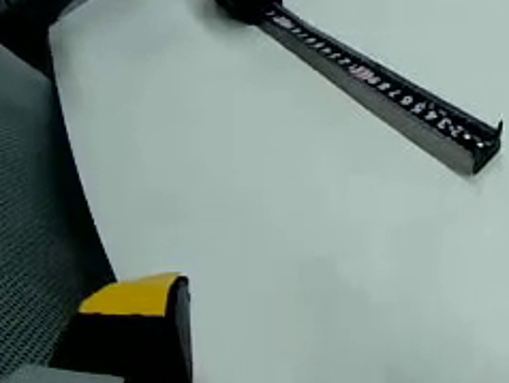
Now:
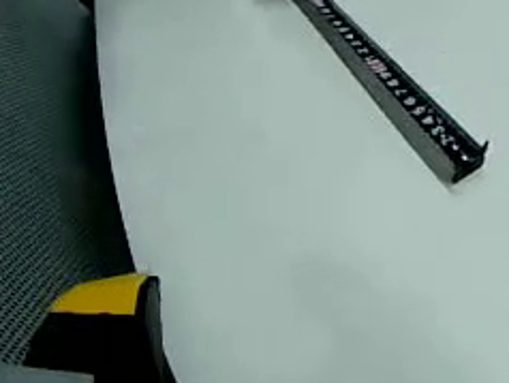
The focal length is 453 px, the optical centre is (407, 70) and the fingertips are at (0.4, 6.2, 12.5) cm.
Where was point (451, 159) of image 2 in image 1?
[466, 149]
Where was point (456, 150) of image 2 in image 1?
[469, 139]
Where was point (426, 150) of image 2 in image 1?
[436, 145]
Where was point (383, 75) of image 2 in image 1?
[372, 81]
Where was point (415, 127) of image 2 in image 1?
[419, 125]
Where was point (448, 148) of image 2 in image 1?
[460, 139]
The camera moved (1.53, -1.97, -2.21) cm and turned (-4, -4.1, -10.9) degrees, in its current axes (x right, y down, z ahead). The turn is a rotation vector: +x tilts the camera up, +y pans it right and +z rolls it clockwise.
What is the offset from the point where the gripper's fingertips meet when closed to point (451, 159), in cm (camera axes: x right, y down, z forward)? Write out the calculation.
In image 1: (466, 149)
Lens distortion: small
Corrected for the turn = (466, 149) rotated by (4, 4.1, 10.9) degrees = (485, 130)
Shift in x = 485 - 451 = 34 px
Pixels from centre = 485 - 407 = 78 px
Depth = (focal length · move right - pixels from centre · move ahead) / shift = (453 · 1.53 - 78 · (-2.21)) / 34 = (693.09 - (-172.38)) / 34 = 865.47 / 34 = 25.5 cm
Right of the camera = (x - centre x) · depth / focal length = (451 - 407) · 25.5 / 453 = 2.5 cm
Down from the camera = (y - centre y) · depth / focal length = (159 - 70) · 25.5 / 453 = 5.0 cm
Offset = (right, down, depth) - fingertips = (2.5, 5.0, 25.5) - (0.4, 6.2, 12.5) = (2.1, -1.2, 13.0) cm
Is that point where the fingertips would close? no
